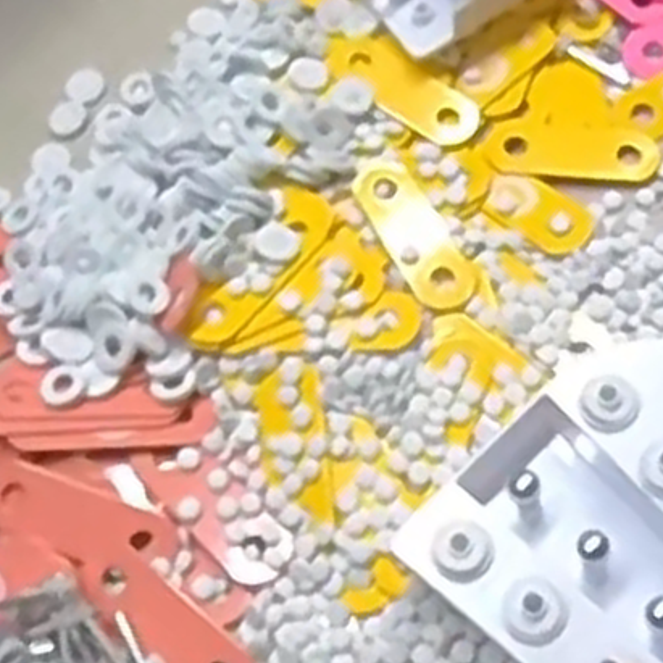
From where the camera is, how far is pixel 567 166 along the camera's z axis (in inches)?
18.09

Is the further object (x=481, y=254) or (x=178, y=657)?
(x=481, y=254)

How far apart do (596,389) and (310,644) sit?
119 mm

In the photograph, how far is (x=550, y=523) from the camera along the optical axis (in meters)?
0.398

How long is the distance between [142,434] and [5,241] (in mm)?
104

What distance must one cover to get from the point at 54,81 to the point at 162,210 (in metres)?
0.107

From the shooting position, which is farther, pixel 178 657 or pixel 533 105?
pixel 533 105

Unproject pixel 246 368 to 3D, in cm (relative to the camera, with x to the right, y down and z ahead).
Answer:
(-2.9, 1.3, 42.9)

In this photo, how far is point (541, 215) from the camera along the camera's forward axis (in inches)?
17.63

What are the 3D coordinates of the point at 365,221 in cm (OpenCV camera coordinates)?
(1.2, -4.0, 45.1)

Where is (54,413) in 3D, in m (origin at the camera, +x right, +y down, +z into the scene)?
(-0.093, 0.027, 0.426)

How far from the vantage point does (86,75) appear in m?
0.511

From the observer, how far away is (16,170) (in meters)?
0.499

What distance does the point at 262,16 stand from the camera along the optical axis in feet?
1.631

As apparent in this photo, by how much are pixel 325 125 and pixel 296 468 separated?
13.3 centimetres

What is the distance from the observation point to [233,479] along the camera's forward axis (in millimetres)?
418

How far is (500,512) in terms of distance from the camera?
376 mm

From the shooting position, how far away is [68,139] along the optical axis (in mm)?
503

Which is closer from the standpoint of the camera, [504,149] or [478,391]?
[478,391]

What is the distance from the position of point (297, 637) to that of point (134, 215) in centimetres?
16.2

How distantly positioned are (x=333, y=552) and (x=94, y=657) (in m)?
0.079
